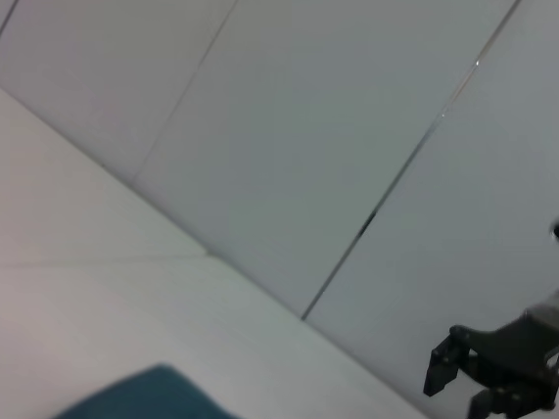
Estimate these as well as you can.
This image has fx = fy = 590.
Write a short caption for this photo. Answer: Tilted wrist-camera view of grey panels and a white surface
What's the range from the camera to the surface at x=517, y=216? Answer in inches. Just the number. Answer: 30.7
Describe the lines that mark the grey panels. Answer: Thin, straight seams
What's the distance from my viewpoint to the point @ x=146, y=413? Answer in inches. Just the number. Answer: 18.4
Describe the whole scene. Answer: The tilted view shows a plain white surface meeting pale grey panels with narrow seams between them. A blurry dark teal shape pokes in at the bottom, and dark gripper parts are visible at the lower right. Nothing else stands out.
